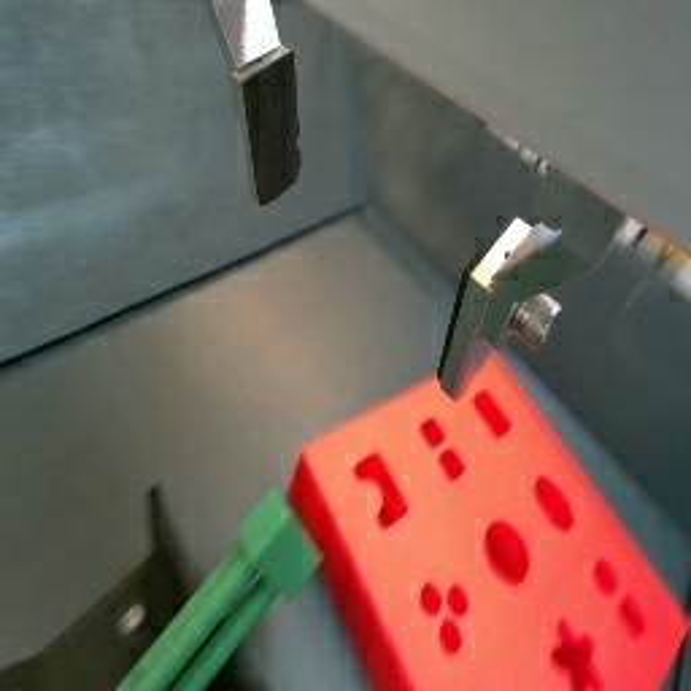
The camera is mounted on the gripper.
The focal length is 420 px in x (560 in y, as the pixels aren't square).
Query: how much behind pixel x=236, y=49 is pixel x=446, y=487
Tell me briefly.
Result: Something like 19.4 cm.
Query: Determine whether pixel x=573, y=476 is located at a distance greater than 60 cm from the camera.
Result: no
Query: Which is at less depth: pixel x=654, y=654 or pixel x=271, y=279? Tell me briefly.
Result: Pixel x=654, y=654, by the look of it.
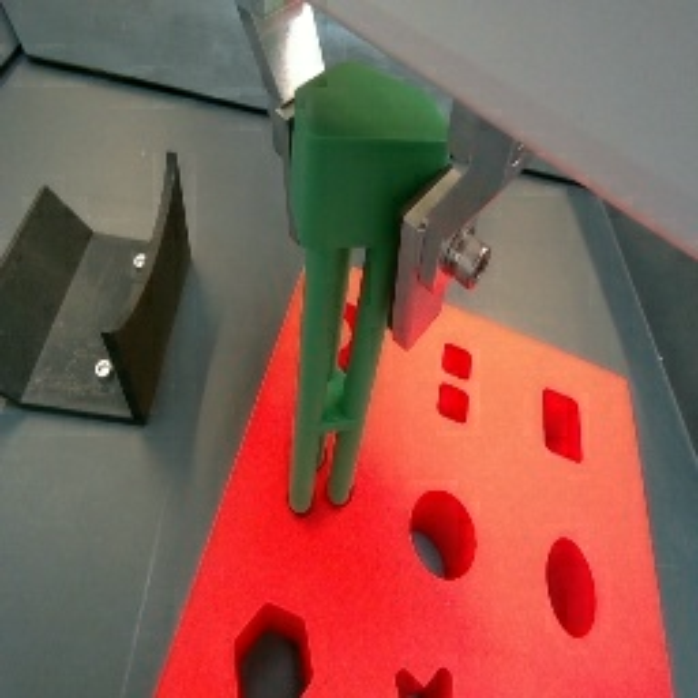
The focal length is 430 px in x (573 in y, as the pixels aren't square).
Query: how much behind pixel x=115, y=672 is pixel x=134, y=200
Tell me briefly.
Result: Something like 15.2 cm.
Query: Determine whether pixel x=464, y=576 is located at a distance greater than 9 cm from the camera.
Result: yes
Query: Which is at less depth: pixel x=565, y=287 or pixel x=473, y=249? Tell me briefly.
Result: Pixel x=473, y=249, by the look of it.
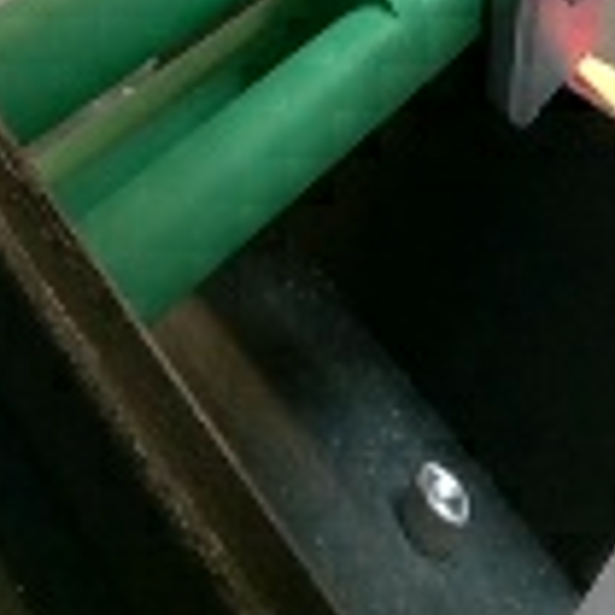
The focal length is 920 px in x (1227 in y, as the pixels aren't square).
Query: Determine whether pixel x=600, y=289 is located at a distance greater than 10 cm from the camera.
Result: yes
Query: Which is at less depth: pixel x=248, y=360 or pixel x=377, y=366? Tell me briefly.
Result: Pixel x=248, y=360, by the look of it.
